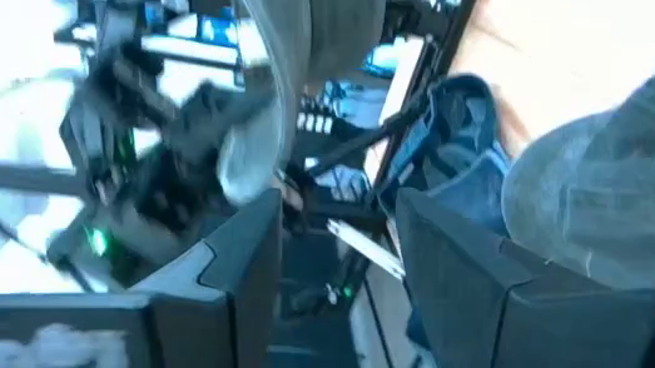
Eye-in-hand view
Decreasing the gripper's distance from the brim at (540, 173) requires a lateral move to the right.
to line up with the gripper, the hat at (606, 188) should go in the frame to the left.
